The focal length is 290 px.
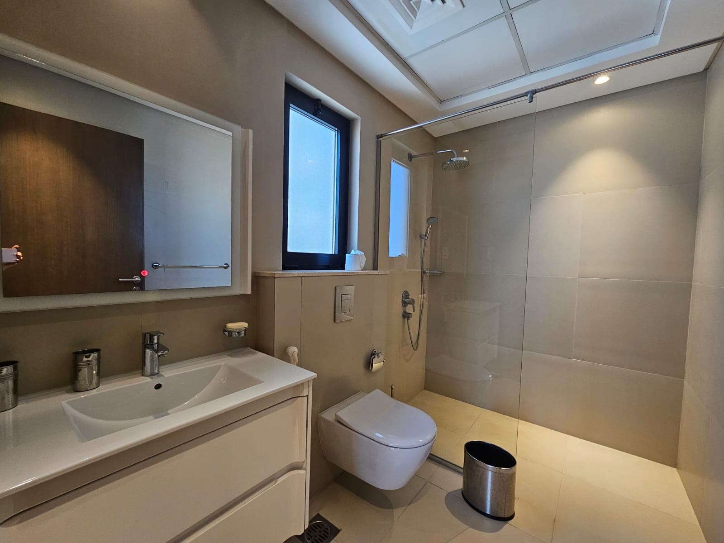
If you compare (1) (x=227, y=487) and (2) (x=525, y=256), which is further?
(2) (x=525, y=256)

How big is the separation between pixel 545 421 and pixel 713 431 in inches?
39.3

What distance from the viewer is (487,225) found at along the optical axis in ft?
6.96

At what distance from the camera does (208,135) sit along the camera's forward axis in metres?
1.17

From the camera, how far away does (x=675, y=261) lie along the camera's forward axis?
1.76 metres

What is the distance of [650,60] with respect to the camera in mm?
1488

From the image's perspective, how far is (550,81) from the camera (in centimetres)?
189

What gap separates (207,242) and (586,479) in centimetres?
244

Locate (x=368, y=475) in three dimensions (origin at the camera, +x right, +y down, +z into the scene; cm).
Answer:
(3, 95, 133)

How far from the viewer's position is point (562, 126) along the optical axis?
211 cm

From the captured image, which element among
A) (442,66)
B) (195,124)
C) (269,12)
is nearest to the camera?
(195,124)

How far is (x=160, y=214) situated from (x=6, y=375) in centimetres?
60

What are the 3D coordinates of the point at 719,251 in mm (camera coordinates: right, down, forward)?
(1733, -98, 1389)

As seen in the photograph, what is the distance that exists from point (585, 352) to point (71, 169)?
9.40 feet

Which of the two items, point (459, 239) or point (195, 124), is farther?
point (459, 239)

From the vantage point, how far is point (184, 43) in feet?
3.59

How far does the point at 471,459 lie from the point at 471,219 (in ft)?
5.02

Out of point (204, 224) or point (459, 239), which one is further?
point (459, 239)

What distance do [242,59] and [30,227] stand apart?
1.03 metres

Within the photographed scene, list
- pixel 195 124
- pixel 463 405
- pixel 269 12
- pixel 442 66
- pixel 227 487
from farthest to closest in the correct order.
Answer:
1. pixel 463 405
2. pixel 442 66
3. pixel 269 12
4. pixel 195 124
5. pixel 227 487

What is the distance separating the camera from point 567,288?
209 centimetres

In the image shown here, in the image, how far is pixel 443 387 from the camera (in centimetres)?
232

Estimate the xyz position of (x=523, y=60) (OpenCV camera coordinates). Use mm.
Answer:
(997, -1301, 1764)
